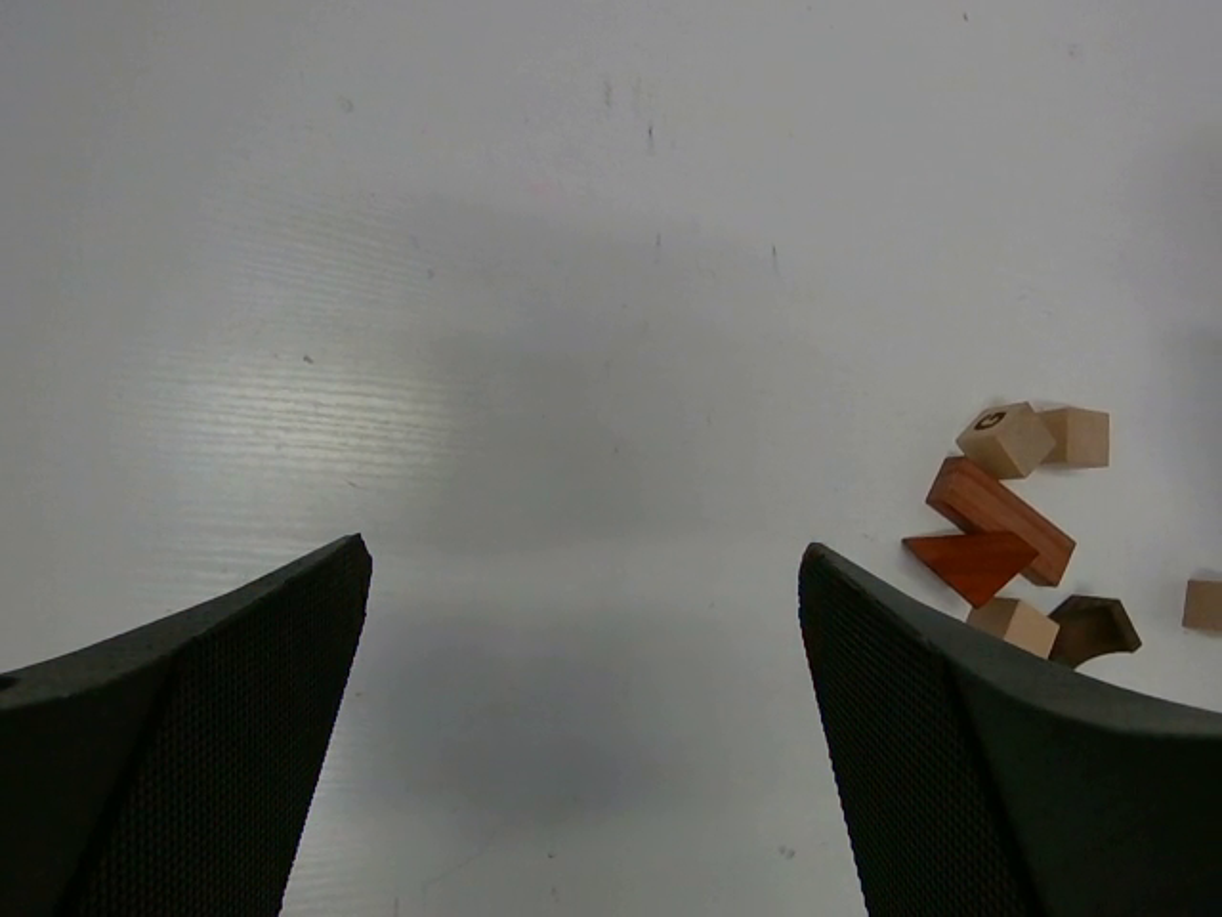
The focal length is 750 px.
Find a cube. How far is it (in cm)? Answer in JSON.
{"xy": [1007, 440], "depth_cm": 38.6}
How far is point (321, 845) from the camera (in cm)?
30.1
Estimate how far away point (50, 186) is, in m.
0.29
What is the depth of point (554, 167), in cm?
35.4
